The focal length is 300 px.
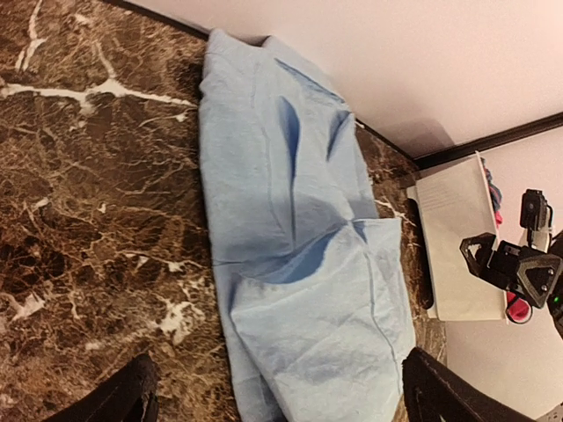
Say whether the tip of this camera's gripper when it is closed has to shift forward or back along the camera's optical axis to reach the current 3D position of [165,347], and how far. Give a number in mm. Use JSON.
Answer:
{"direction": "forward", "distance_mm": 74}

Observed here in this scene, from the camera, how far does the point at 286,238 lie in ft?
0.81

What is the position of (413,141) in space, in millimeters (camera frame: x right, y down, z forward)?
(328, -165, 647)

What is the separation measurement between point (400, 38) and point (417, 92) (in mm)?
155

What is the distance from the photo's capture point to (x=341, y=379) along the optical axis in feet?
0.66

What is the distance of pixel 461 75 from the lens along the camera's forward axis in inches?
15.19

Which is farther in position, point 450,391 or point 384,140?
point 384,140

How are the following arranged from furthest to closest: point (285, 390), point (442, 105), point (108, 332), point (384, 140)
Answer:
point (384, 140)
point (442, 105)
point (285, 390)
point (108, 332)

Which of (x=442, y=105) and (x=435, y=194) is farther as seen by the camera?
(x=435, y=194)

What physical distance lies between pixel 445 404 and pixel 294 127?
9.99 inches

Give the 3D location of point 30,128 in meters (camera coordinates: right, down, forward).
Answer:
(-0.141, -0.048, 0.131)

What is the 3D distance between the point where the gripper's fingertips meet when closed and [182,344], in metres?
0.11

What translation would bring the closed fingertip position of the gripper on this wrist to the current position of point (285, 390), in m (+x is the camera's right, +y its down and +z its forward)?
(0.005, 0.065, 0.085)

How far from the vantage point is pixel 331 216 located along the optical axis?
0.29 metres

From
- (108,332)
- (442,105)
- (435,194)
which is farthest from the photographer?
(435,194)

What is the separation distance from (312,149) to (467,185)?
14.87 inches

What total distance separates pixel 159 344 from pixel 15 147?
0.14 metres

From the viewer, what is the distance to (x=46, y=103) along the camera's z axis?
139 millimetres

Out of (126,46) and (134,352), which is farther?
(126,46)

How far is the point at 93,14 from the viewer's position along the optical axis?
16.9 centimetres

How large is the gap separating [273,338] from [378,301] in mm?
108

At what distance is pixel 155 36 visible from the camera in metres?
0.21

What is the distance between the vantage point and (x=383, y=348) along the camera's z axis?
0.768 ft

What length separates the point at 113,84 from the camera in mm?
177

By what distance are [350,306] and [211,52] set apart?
24.1cm

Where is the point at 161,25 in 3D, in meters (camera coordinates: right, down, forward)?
(-0.098, -0.163, 0.217)

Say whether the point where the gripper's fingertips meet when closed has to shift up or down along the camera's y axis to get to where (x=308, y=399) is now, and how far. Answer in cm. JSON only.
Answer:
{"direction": "down", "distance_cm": 7.5}
